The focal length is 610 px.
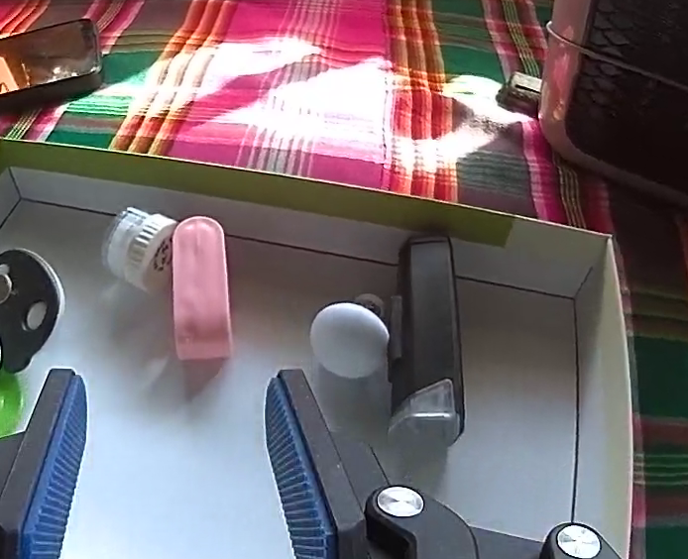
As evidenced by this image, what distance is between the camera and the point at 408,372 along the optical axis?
0.180 metres

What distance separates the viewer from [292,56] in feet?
1.054

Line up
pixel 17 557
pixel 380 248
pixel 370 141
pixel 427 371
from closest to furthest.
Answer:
pixel 17 557 → pixel 427 371 → pixel 380 248 → pixel 370 141

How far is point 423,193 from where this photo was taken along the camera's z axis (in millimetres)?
262

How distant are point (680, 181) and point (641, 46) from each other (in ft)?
0.218

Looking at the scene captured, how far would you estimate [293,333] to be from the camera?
211 millimetres

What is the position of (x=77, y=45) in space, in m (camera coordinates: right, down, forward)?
(-0.147, -0.135, 0.306)

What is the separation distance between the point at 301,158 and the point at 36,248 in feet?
0.398

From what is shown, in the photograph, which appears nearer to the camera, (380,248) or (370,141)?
(380,248)

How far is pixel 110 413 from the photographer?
18.5cm

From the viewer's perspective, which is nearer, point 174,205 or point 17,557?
point 17,557

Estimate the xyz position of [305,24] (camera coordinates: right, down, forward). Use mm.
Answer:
(-18, -155, 351)

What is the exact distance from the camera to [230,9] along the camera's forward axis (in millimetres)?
355

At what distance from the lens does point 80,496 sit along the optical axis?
6.56 inches

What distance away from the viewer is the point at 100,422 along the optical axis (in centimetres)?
18.3

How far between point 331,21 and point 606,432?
0.287 m

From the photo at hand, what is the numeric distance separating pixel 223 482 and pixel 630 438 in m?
0.121

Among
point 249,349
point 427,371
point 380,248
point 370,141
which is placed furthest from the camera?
point 370,141

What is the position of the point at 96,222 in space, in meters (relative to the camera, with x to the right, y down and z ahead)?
(-0.100, -0.023, 0.234)

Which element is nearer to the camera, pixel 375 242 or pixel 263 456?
pixel 263 456

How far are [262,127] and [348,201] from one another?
0.293 feet

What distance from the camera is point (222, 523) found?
0.553 ft

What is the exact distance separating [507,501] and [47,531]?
0.144 meters
